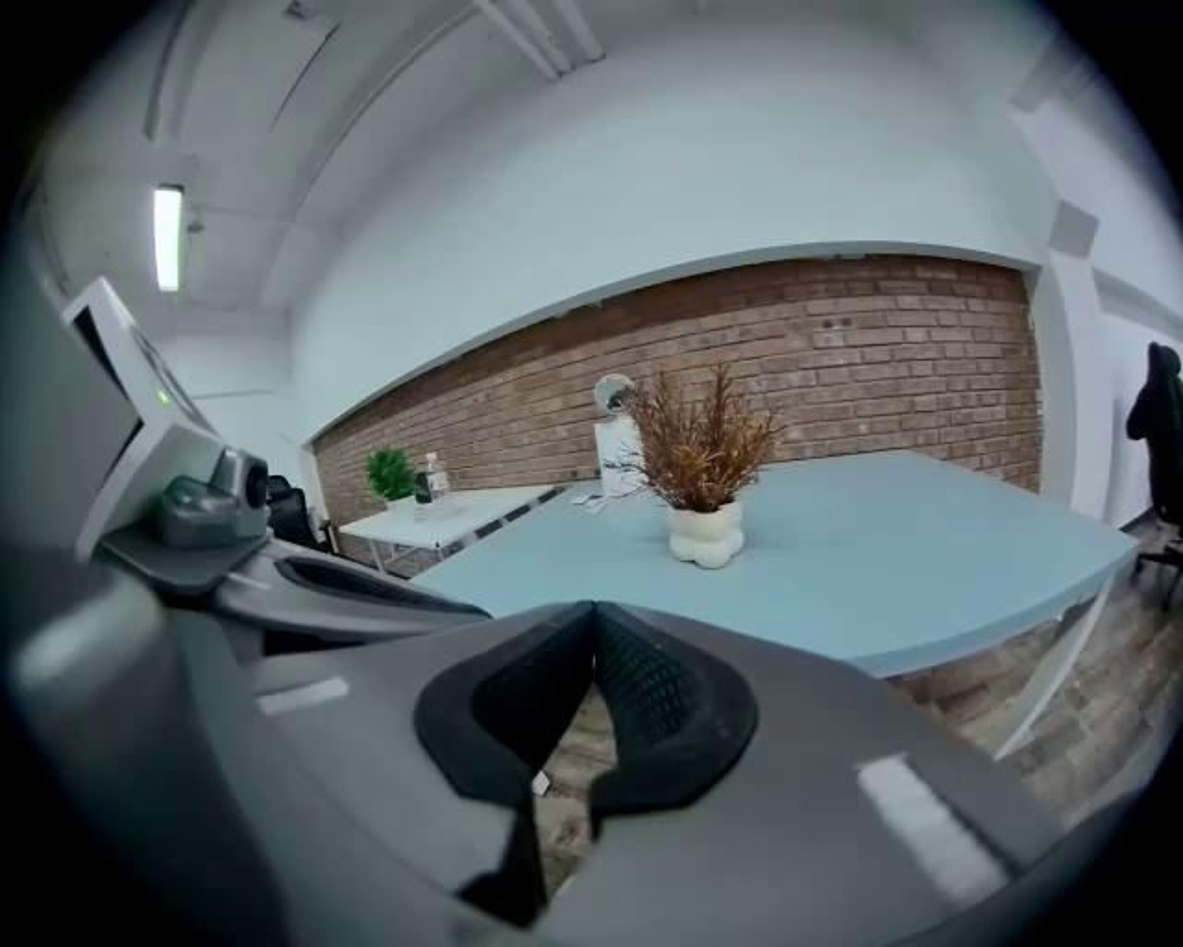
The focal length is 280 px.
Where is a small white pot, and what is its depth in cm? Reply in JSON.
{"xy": [705, 541], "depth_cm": 33.2}
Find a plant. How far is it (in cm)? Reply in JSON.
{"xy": [389, 468], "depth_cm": 77.0}
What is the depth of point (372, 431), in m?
1.640
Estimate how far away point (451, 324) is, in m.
1.038
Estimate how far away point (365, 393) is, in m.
1.396
